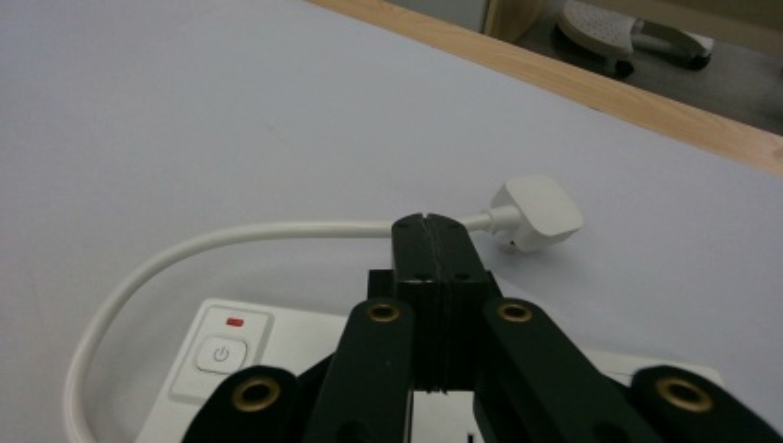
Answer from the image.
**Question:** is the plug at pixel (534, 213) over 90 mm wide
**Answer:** No.

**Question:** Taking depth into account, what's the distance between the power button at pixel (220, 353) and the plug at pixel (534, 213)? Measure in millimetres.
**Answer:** 153

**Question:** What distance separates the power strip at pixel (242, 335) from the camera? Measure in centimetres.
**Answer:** 15.7

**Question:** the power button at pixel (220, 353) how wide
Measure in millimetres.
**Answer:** 12

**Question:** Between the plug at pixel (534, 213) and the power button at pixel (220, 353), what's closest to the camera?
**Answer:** power button

